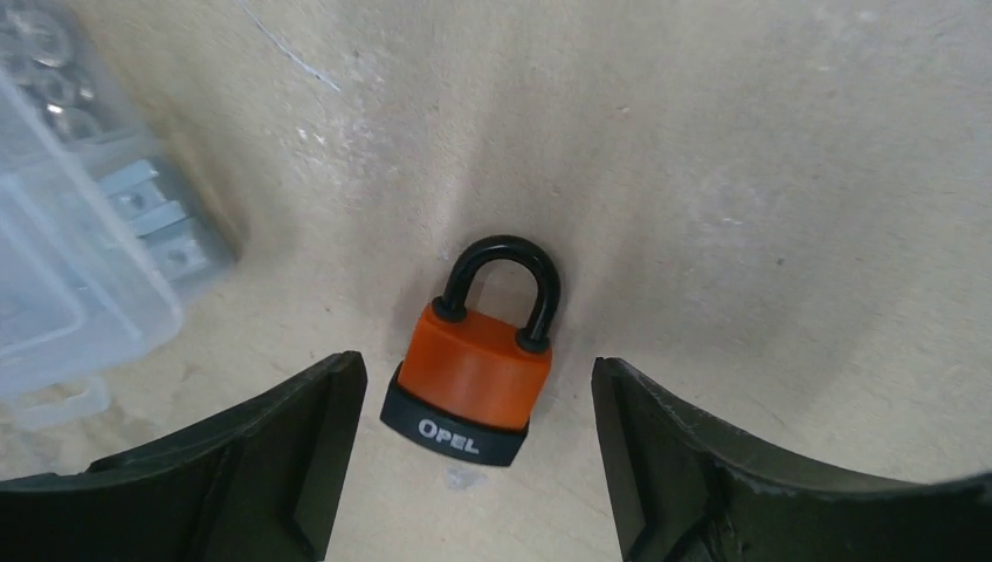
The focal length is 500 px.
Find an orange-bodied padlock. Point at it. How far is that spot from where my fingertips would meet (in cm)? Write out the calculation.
Where the fingertips would meet: pixel (476, 368), depth ~ 14.8 cm
Orange-bodied padlock: pixel (473, 369), depth ~ 14.4 cm
Forward = object depth - fingertip depth = 14.4 - 14.8 = -0.4 cm
Right of the fingertips ~ -0.1 cm
Down from the fingertips ~ 0.0 cm
Total distance = sqrt(forward**2 + right**2 + down**2) = sqrt((-0.4)**2 + (-0.1)**2 + 0.0**2) = 0.4 cm
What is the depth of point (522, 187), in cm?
13.7
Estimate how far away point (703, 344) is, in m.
0.153
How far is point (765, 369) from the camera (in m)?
0.154
